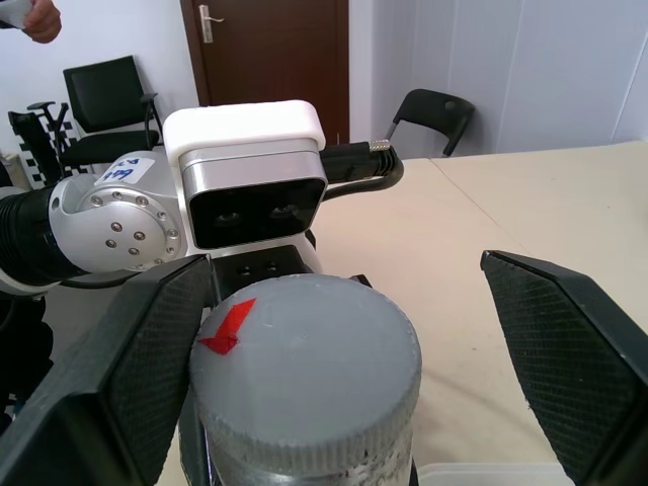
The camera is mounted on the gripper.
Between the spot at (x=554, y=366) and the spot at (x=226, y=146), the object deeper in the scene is the spot at (x=226, y=146).
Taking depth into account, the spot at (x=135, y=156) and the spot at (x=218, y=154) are 4.9 inches apart.
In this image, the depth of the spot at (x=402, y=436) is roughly 2.9 inches.
